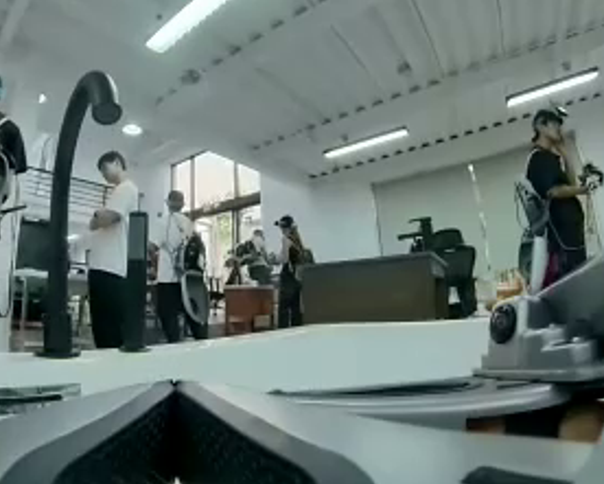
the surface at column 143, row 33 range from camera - 2.3m.
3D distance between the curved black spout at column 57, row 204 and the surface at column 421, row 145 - 5.9m.
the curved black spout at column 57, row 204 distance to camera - 0.3m.
